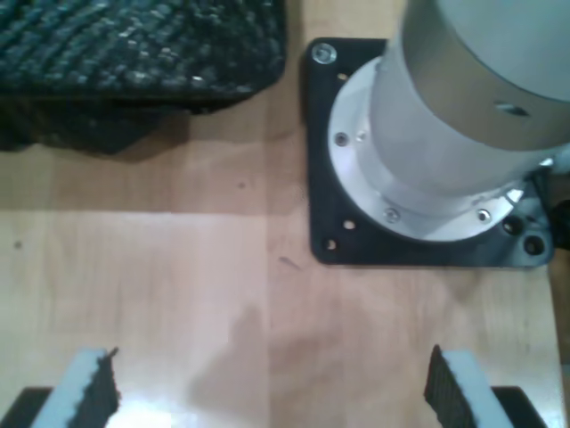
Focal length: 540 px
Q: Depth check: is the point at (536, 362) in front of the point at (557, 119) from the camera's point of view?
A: nope
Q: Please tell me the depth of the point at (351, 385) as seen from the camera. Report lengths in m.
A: 0.306 m
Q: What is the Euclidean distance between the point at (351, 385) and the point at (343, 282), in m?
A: 0.058 m
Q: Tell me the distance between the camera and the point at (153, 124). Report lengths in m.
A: 0.287 m
